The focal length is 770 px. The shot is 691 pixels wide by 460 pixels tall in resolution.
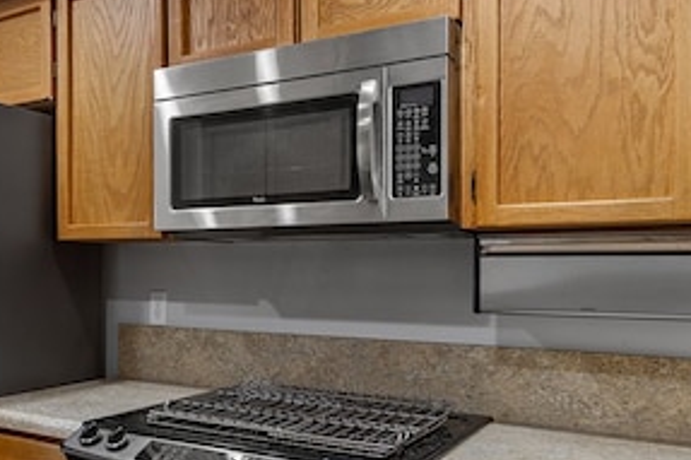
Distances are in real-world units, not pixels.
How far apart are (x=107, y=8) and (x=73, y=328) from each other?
39.4 inches

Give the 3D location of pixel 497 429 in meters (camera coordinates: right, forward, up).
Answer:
(0.35, 1.87, -0.48)

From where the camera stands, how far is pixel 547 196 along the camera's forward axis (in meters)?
1.71

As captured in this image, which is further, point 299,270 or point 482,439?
point 299,270

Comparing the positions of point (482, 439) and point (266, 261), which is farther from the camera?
point (266, 261)

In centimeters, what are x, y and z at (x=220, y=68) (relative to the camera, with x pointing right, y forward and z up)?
(-33, 197, 41)

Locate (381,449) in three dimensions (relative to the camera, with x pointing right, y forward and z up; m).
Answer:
(0.07, 1.50, -0.43)

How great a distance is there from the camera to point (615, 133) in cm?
166

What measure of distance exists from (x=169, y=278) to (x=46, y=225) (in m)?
0.44

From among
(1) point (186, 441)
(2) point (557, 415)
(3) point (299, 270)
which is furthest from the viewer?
(3) point (299, 270)

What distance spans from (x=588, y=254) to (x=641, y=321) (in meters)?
0.21

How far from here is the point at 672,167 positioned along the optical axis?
5.27 feet

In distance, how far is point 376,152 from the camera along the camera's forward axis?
69.3 inches

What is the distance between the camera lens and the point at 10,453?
186 centimetres

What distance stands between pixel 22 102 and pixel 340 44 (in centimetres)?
116

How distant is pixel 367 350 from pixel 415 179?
2.03 ft

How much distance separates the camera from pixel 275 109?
1899 mm

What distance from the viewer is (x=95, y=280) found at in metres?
2.52

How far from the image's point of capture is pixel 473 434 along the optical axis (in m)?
1.80

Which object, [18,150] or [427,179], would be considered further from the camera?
[18,150]

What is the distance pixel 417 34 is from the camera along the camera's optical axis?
1750 mm

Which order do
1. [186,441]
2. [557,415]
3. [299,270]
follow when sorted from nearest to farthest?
1. [186,441]
2. [557,415]
3. [299,270]

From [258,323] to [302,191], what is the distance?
646mm
